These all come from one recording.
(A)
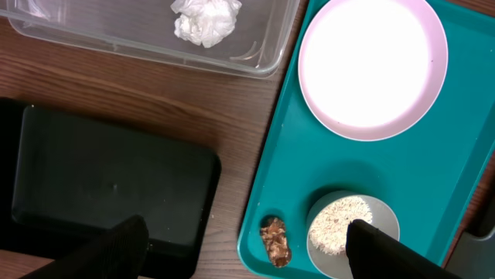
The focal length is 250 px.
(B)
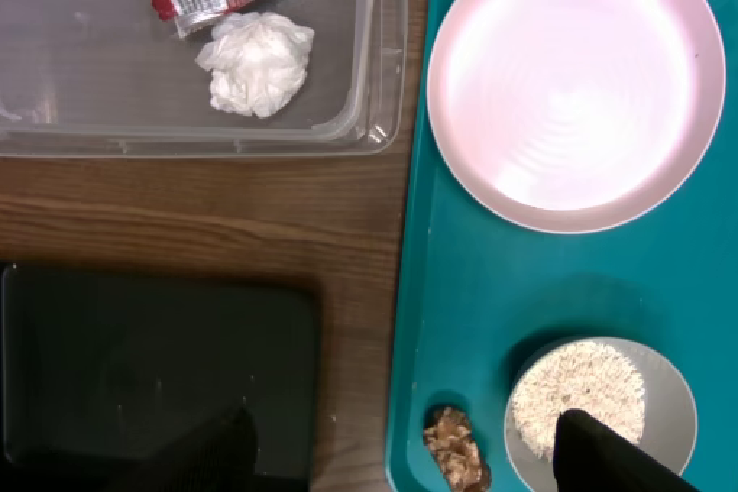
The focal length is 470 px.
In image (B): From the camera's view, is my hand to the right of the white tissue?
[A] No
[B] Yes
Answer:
B
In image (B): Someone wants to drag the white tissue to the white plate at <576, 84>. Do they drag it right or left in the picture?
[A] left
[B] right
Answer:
B
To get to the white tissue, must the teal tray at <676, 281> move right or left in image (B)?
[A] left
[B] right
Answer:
A
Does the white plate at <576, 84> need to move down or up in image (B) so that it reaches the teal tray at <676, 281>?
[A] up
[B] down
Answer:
B
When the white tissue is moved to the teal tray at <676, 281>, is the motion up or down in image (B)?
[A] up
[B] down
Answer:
B
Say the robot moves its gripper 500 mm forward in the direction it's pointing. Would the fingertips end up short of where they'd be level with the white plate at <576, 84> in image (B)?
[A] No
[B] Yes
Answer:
A
